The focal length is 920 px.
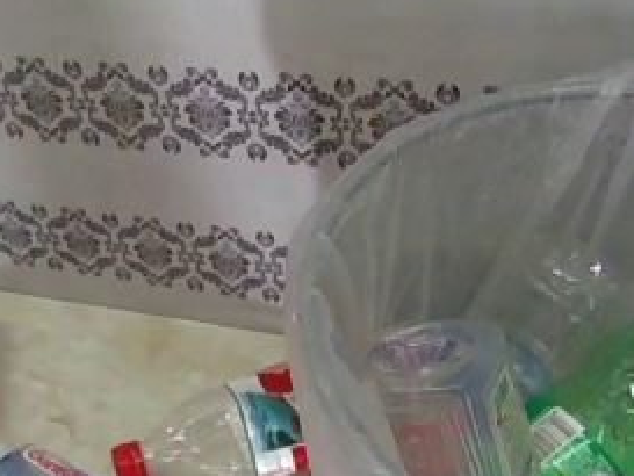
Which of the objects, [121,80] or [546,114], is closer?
[546,114]

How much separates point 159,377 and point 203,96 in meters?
0.230

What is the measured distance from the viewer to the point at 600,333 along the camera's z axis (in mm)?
493

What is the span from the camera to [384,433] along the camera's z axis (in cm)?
32.4

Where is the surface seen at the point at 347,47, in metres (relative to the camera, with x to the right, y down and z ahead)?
(0.016, -0.109, 0.528)

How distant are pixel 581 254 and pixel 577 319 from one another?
0.034 m

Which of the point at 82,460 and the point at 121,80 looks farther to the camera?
the point at 82,460

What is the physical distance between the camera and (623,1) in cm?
47.7

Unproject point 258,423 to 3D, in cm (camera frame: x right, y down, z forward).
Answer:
(-4.0, 12.2, 60.6)

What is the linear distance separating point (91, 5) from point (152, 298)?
26.1cm

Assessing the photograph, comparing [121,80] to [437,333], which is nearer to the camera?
[437,333]

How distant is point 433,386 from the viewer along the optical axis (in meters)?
0.343

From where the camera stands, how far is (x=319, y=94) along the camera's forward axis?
1.821 ft

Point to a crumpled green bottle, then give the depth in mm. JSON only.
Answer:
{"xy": [628, 398], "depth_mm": 439}

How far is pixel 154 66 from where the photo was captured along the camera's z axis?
565mm

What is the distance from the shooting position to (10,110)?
616mm

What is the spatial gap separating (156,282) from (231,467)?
0.168m

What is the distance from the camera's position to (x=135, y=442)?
59.7cm
